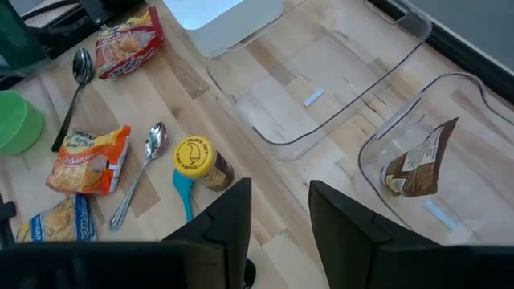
Left or right: which way does the jar near (202,165) travel to reach the brown snack packet near (409,177) in this shot?
right

Toward the teal spoon near (182,184): must the brown snack packet near (409,177) shift left or right in the frame?
left

